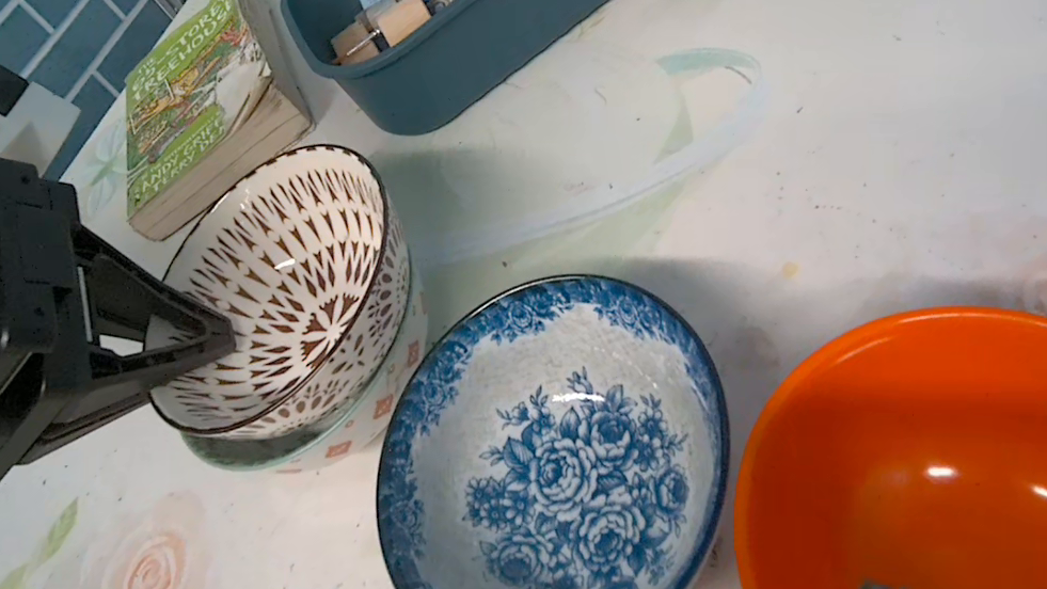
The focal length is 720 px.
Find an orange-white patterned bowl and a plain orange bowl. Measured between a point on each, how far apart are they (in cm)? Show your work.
Orange-white patterned bowl: pixel (292, 256), depth ≈ 32.7 cm
Plain orange bowl: pixel (983, 464), depth ≈ 20.5 cm
Difference across the image ≈ 23.7 cm
Depth difference = 32.7 - 20.5 = 12.2 cm
Straight-line distance = √(difference across the image² + depth difference²) = √(23.7² + 12.2²) = 26.7 cm
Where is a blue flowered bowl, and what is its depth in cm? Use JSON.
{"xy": [556, 451], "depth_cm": 27.1}
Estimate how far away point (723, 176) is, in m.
0.328
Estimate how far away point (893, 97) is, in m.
0.315
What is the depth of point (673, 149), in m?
0.349
